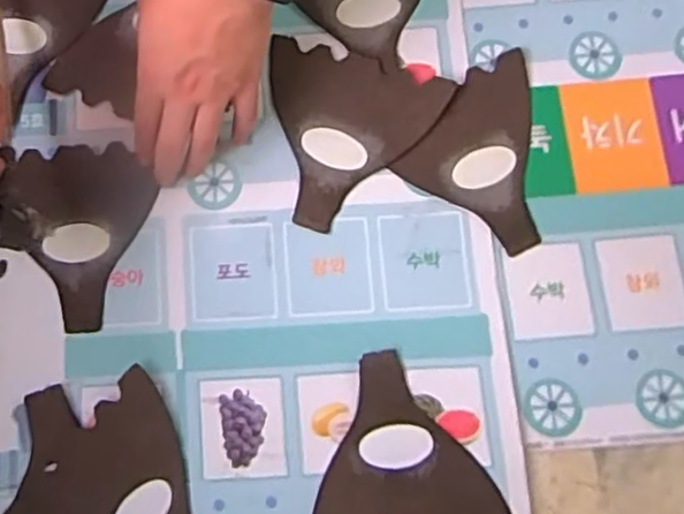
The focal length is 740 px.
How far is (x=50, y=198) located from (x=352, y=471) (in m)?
0.290

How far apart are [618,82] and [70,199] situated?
42.9cm

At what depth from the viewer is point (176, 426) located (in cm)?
52.7

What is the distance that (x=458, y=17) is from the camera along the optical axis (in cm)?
58.1

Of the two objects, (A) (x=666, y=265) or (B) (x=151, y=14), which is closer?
(B) (x=151, y=14)

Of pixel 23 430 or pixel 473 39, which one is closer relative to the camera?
pixel 23 430

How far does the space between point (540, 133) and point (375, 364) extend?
21.6 centimetres

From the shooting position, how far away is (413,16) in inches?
22.72

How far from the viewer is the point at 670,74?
60.5cm

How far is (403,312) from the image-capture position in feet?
1.823

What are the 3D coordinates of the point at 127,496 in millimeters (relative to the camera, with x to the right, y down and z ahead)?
(-150, 162, 518)

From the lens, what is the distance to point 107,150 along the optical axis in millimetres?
532

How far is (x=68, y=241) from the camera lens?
1.715 ft

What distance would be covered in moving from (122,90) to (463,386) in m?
0.328

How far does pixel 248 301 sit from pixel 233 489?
0.127 m

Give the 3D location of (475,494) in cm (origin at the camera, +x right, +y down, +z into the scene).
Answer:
(8.4, 15.6, 54.9)

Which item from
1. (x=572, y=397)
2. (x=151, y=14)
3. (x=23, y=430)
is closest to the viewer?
(x=151, y=14)

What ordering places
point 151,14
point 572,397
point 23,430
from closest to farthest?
point 151,14
point 23,430
point 572,397

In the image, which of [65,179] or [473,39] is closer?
[65,179]

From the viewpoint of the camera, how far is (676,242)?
59.8cm

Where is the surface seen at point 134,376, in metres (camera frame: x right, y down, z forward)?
(-0.148, 0.082, 0.520)

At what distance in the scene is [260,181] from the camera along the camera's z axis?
54.9cm

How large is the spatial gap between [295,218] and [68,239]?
0.168 m
